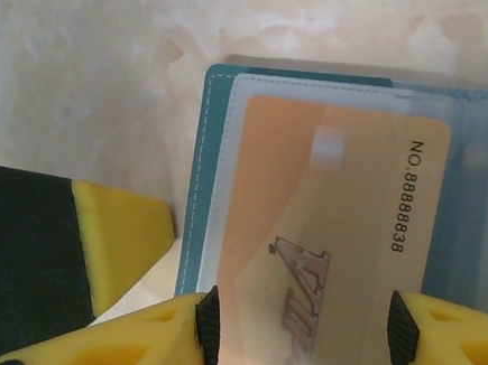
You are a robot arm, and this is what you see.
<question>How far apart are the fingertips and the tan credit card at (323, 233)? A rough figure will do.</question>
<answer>My estimate: 2 cm.</answer>
